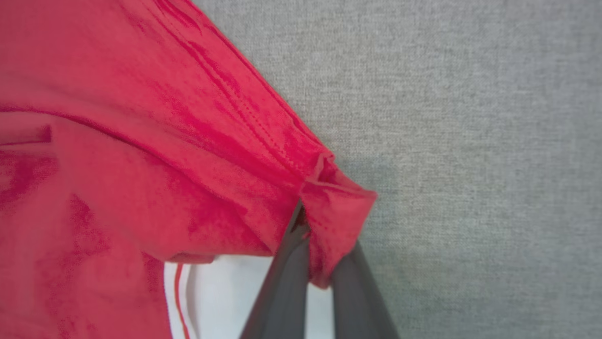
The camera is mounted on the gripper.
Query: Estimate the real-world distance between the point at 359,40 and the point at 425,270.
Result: 0.109 metres
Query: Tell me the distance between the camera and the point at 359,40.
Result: 0.112 metres
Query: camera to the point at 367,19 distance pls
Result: 0.111 metres
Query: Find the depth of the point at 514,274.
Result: 0.105 metres
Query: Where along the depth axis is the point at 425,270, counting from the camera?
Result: 0.111 metres
